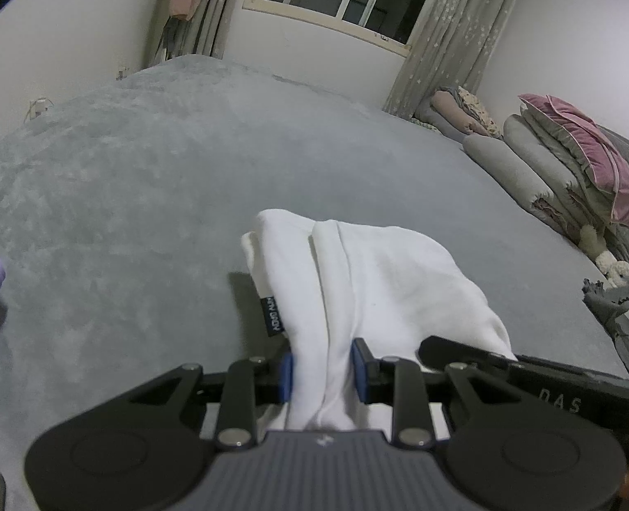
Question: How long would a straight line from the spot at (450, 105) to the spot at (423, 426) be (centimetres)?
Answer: 242.6 cm

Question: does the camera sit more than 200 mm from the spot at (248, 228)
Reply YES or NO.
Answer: YES

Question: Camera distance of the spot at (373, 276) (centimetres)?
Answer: 18.0 cm

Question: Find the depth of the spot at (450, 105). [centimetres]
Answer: 193.6 cm

